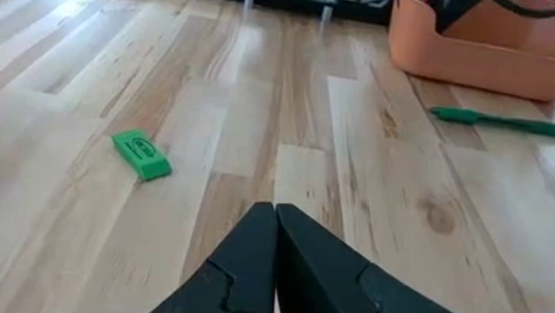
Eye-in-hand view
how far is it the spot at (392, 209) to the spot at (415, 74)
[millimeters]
about 241 mm
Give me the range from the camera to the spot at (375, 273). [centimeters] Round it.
about 7 cm
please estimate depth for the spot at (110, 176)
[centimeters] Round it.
about 28 cm
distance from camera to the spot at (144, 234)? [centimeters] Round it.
about 25 cm
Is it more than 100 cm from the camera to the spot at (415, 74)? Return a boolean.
false
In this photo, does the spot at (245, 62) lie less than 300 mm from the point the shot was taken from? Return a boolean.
false
